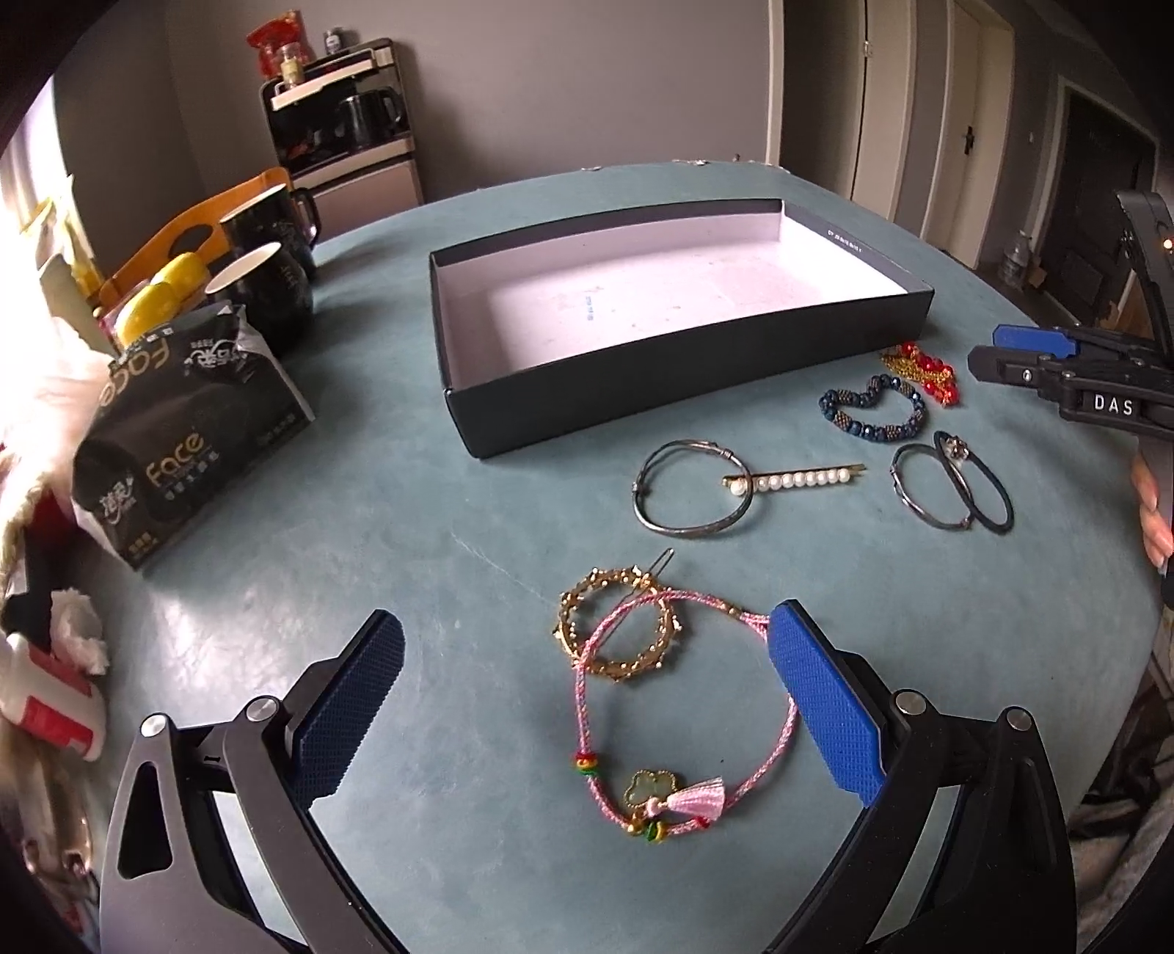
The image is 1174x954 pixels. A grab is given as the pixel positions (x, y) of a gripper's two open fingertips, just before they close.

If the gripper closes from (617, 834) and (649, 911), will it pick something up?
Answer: No

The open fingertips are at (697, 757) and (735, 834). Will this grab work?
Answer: Yes

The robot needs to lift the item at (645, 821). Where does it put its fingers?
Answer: [[672, 732], [731, 866]]

